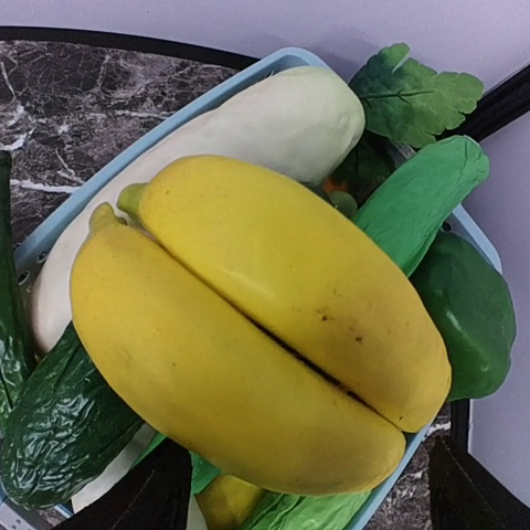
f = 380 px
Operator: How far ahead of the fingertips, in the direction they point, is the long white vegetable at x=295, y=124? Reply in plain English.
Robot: Looking down the gripper's axis, the fingertips are behind the long white vegetable at x=295, y=124 by 105mm.
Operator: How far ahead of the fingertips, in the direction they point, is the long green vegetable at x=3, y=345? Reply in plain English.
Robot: Looking down the gripper's axis, the fingertips are behind the long green vegetable at x=3, y=345 by 23mm.
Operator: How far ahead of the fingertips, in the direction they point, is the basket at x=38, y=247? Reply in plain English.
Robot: Looking down the gripper's axis, the fingertips are behind the basket by 61mm.
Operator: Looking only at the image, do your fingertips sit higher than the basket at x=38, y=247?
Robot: No.
